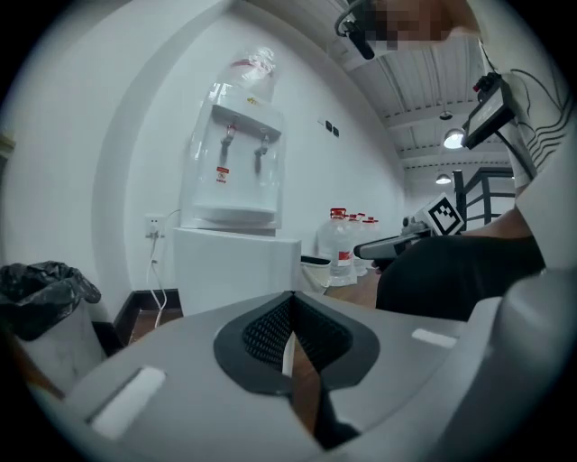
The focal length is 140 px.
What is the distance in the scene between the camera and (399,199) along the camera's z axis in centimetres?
300.9

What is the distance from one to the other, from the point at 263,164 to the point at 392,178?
127.69 inches

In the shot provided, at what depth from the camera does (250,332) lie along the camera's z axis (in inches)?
2.39

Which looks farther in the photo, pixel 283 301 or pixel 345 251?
pixel 345 251

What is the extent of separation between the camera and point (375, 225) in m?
1.22

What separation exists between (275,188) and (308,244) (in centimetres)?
62.6

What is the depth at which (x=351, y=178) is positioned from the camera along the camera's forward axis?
4.316 ft

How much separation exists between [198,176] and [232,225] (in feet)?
0.50

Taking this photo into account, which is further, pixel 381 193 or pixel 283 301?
pixel 381 193

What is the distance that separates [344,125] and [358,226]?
1161 millimetres

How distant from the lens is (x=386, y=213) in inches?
84.60

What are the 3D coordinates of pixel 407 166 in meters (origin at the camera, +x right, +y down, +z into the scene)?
(3.865, -2.063, 3.427)

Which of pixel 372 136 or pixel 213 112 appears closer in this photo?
pixel 213 112

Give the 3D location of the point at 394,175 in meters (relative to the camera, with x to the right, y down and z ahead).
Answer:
(2.441, -1.249, 2.597)

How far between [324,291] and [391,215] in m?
2.64

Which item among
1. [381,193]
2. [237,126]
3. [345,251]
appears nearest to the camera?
[237,126]

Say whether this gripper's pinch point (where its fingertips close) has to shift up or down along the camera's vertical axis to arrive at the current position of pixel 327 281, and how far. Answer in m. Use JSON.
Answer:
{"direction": "down", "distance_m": 0.249}

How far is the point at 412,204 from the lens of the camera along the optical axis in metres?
3.51

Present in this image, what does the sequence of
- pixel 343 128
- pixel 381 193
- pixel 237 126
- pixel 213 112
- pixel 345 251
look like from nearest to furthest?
pixel 213 112, pixel 237 126, pixel 345 251, pixel 343 128, pixel 381 193

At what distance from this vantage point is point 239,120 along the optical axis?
329 millimetres

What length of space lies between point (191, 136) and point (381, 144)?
294.5 centimetres

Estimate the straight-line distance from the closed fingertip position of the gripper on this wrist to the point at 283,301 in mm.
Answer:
21

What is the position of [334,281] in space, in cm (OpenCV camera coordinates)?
(28.8, 34.0, 83.1)

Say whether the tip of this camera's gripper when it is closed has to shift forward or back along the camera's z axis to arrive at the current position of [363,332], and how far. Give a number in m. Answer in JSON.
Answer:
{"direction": "back", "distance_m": 0.058}

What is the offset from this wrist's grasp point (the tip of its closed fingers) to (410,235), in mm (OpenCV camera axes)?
(192, -42, 72)

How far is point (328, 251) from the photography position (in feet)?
2.92

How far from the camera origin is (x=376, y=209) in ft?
5.92
